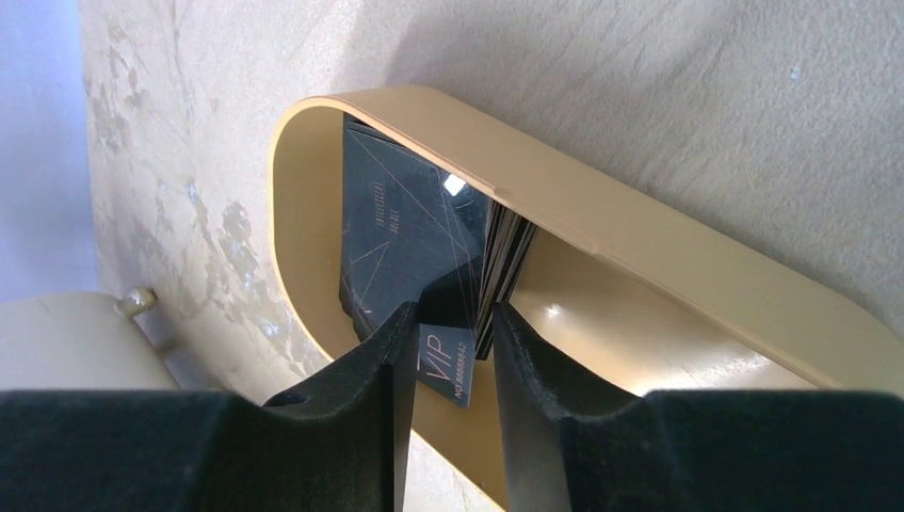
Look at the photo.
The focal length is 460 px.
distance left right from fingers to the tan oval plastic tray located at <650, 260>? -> Right 39 millimeters
